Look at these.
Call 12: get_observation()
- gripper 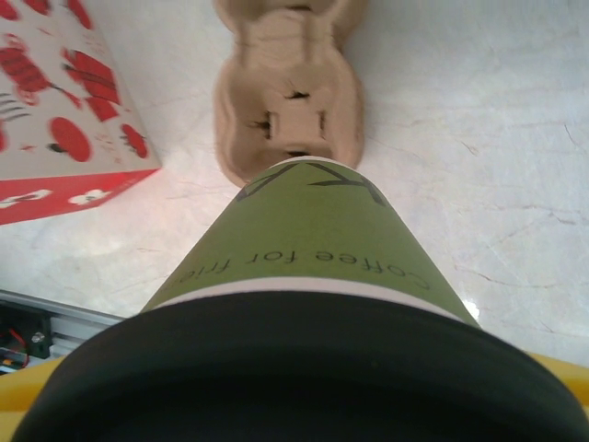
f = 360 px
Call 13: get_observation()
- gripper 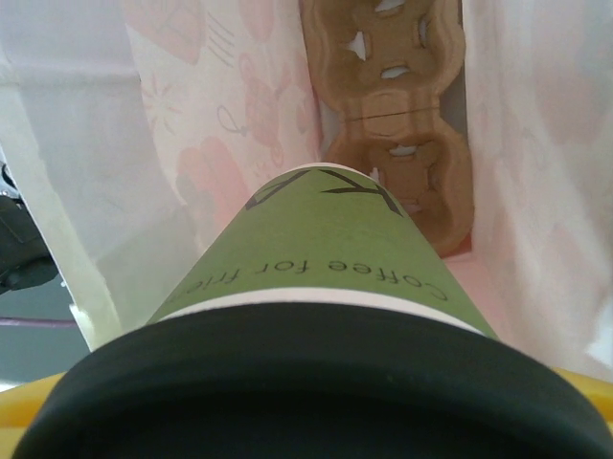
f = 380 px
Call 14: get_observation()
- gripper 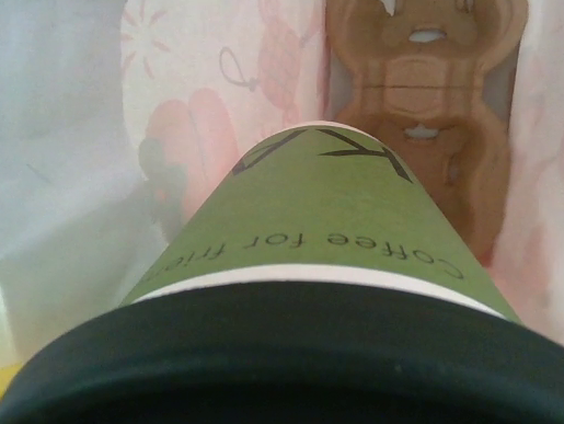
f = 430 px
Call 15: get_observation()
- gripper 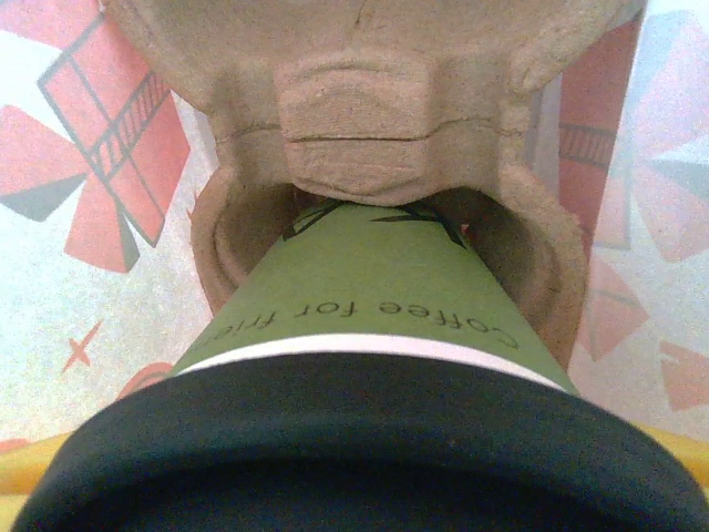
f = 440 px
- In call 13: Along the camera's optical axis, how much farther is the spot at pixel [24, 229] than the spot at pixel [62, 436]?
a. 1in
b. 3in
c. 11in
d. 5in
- c.
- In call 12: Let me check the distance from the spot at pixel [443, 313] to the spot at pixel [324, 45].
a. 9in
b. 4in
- a.
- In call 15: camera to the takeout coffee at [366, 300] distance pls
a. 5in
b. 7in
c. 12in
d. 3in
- d.
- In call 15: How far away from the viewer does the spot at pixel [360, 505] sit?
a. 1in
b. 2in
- b.
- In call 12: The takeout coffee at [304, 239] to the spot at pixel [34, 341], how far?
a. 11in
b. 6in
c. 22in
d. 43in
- c.
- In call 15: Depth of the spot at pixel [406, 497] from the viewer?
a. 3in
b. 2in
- b.
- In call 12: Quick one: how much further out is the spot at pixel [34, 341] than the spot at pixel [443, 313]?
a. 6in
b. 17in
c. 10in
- b.
